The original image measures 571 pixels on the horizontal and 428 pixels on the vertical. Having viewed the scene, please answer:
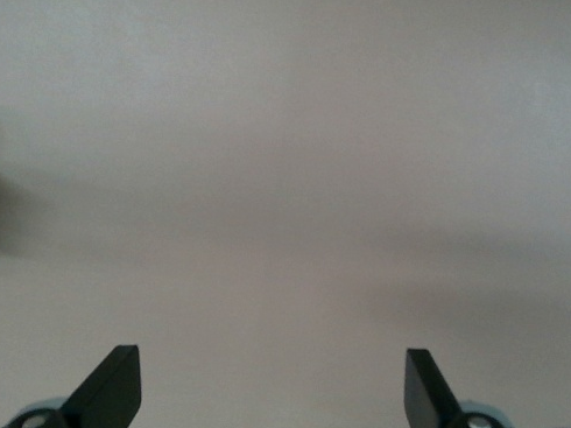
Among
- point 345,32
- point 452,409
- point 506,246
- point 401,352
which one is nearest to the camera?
point 452,409

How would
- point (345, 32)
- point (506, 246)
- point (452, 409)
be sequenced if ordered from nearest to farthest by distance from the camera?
point (452, 409)
point (345, 32)
point (506, 246)

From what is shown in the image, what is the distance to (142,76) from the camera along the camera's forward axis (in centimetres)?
54.3

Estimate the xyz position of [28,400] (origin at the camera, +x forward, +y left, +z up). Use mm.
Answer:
(639, 350, -254)

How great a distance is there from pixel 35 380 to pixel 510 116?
0.707 metres

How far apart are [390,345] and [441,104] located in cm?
31.2

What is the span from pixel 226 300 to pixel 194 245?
0.271 ft

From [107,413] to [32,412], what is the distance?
0.021 metres

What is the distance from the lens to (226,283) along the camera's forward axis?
587mm

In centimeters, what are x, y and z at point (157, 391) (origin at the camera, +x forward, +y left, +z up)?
(62.3, 17.1, -23.8)

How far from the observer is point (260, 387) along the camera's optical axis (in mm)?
612

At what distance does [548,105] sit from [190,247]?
47.1 centimetres

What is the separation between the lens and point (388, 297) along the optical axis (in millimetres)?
575

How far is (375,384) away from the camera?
59.9cm

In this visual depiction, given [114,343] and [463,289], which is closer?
[463,289]

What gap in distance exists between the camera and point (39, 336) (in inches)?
24.39

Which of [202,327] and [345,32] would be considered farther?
[202,327]

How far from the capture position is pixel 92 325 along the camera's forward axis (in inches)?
24.08

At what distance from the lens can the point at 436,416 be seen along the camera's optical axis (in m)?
0.114

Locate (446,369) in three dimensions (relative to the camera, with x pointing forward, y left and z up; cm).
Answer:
(58.7, -21.2, -20.3)

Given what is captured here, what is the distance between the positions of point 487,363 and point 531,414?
0.096 meters

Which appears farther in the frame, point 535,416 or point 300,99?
point 535,416

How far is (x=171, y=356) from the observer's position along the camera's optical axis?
0.612 meters
